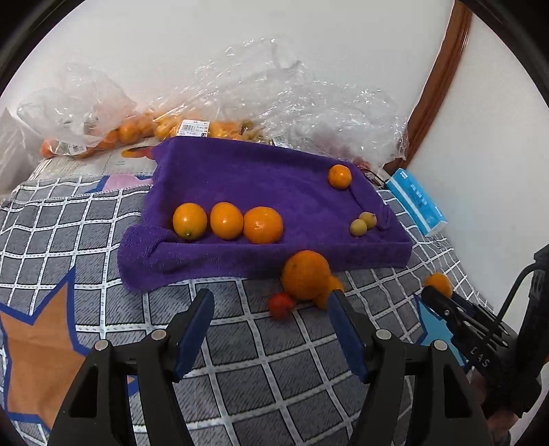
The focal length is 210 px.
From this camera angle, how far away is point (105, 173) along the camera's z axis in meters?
0.214

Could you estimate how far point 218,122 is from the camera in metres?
0.316

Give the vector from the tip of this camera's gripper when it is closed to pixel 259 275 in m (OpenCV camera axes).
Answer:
(-0.010, -0.002, 0.056)

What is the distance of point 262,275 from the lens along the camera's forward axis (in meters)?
0.188

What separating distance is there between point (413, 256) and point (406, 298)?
0.094 m

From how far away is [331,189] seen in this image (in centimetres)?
34.4

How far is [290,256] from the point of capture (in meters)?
0.181

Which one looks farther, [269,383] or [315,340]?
[315,340]

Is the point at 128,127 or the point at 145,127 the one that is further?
the point at 145,127

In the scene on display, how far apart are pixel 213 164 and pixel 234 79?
17.7 centimetres

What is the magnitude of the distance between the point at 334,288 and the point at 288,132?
0.929ft

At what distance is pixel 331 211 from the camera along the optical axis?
297mm

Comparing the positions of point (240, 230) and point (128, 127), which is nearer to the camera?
point (240, 230)

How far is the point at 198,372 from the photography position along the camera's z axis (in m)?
0.118

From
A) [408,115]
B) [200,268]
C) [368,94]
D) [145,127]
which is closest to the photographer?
[200,268]

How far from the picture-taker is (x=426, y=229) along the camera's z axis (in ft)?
1.137

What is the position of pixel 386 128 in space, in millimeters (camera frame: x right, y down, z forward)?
(303, -289, 438)

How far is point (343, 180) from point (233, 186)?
0.185 metres

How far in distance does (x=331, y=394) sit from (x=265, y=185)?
0.856 ft

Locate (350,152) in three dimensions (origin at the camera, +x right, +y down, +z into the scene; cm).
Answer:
(15.7, -17.1, 37.3)

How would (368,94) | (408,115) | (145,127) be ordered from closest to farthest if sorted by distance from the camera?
(368,94) → (145,127) → (408,115)

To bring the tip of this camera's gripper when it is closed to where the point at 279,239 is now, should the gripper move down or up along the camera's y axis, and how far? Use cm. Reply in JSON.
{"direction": "up", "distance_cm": 3.3}

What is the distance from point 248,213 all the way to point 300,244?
59 mm

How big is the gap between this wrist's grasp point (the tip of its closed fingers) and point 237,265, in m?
0.051

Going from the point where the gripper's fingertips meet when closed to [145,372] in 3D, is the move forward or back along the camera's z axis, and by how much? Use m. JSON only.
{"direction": "back", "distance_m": 0.081}

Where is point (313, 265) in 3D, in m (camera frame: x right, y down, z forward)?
(0.032, 0.020, 0.158)

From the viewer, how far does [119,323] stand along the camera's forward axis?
0.118m
